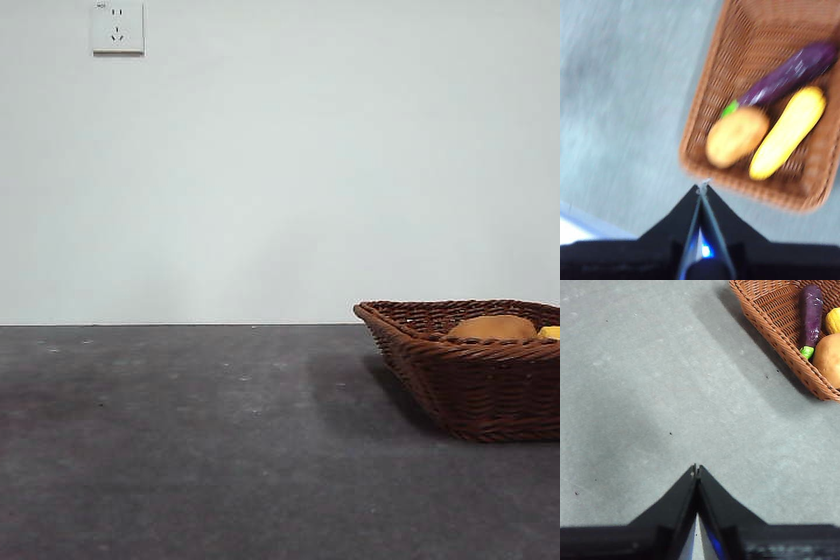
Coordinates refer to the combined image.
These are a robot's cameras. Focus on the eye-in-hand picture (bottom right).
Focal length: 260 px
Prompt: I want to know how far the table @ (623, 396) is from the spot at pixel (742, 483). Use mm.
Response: 223 mm

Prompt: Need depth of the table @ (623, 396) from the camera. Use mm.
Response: 412 mm

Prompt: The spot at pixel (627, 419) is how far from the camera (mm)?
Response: 396 mm

